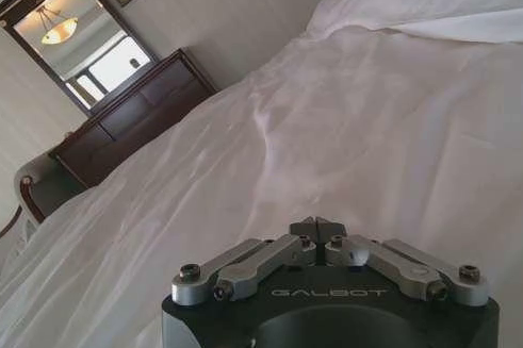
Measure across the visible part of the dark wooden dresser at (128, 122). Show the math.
Physical size ≈ 111.9 cm
Edge pixels: (68, 171), (197, 67)
Size in the image = sqrt((197 - 68)^2 + (171 - 67)^2) = 166 px
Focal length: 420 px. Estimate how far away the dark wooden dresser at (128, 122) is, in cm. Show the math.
Depth = focal length * physical size / size in the image = 420 * 111.9 / 166 = 283.1 cm
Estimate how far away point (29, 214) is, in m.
2.55
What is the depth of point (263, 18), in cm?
322.7
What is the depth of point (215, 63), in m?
3.24
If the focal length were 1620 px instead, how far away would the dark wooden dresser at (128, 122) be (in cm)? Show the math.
Depth = focal length * physical size / size in the image = 1620 * 111.9 / 166 = 1092.0 cm
